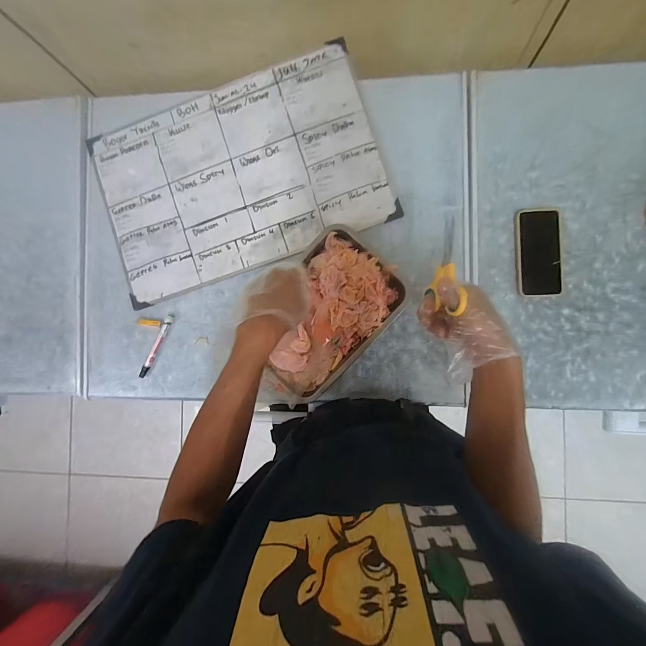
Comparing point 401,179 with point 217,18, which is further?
point 217,18

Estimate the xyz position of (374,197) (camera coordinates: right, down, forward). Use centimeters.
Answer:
(10.4, -25.3, 60.1)

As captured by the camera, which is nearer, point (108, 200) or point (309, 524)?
point (309, 524)

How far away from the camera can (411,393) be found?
0.595m

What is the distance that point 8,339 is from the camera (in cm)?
67.4

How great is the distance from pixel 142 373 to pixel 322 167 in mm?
571

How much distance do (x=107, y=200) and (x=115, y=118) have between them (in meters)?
0.252

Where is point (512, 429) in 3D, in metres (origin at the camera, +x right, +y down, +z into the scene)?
(0.226, 0.127, 0.356)

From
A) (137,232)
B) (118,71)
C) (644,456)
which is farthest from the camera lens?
(644,456)

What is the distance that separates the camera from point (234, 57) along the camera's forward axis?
973mm

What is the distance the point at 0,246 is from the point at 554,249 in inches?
46.17

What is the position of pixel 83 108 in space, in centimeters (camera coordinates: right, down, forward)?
(-54.3, -48.7, 67.8)

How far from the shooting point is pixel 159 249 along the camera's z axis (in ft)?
2.081

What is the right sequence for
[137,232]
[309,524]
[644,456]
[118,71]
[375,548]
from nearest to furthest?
[375,548]
[309,524]
[137,232]
[118,71]
[644,456]

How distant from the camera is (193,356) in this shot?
24.75 inches

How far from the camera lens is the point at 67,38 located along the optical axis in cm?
74.9

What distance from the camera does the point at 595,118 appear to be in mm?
572

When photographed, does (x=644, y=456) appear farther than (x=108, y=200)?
Yes

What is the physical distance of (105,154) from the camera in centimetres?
65.7

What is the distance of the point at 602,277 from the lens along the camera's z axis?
56.9 centimetres

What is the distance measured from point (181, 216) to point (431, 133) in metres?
0.547

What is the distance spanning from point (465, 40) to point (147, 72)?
0.893 metres

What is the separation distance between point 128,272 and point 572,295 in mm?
897
